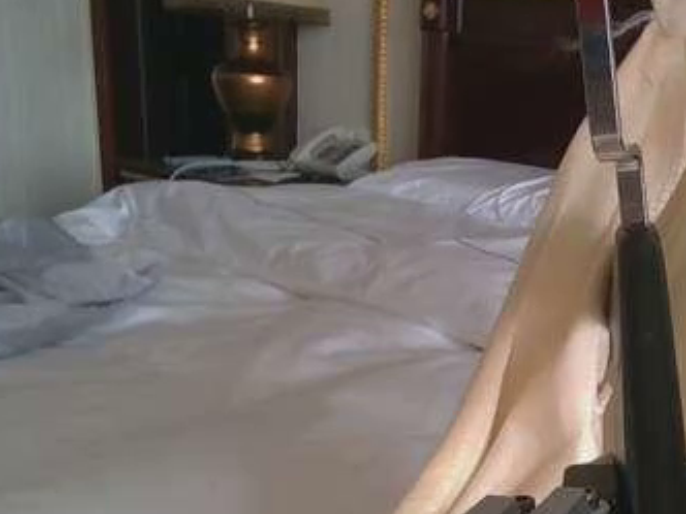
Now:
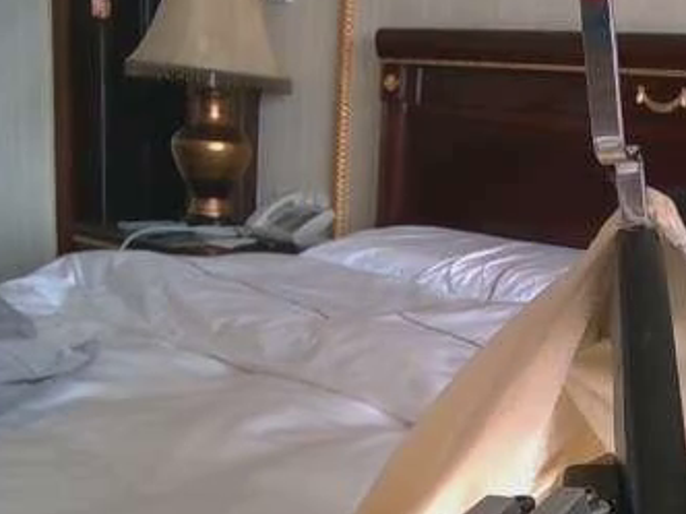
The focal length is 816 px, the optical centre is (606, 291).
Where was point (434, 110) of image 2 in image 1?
[476, 38]
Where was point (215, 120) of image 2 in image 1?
[255, 53]
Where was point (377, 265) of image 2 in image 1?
[424, 195]
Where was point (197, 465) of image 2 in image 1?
[269, 384]
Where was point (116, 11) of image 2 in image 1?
out of view
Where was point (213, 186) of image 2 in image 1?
[255, 121]
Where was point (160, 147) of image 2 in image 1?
[199, 82]
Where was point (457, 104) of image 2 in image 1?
[499, 31]
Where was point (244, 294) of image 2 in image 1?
[298, 221]
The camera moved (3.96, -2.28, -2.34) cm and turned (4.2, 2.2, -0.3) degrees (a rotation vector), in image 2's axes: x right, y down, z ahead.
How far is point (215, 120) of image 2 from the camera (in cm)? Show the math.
Same point in image 1: (255, 53)
Lens distortion: small
Corrected for the turn = (255, 53) rotated by (-4.2, -2.2, 0.3) degrees = (225, 111)
Shift in x = 225 - 215 = 10 px
Pixels from centre = 225 - 606 = -381 px
Depth = (focal length * move right - pixels from centre * move ahead) / shift = (816 * 3.96 - (-381) * (-2.34)) / 10 = (3231.36 - 891.54) / 10 = 2339.82 / 10 = 234.0 cm
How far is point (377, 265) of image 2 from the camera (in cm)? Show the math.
Same point in image 1: (424, 195)
Lens distortion: small
Corrected for the turn = (424, 195) rotated by (-4.2, -2.2, 0.3) degrees = (392, 254)
Shift in x = 392 - 377 = 15 px
Pixels from centre = 392 - 606 = -214 px
Depth = (focal length * move right - pixels from centre * move ahead) / shift = (816 * 3.96 - (-214) * (-2.34)) / 15 = (3231.36 - 500.76) / 15 = 2730.6 / 15 = 182.0 cm
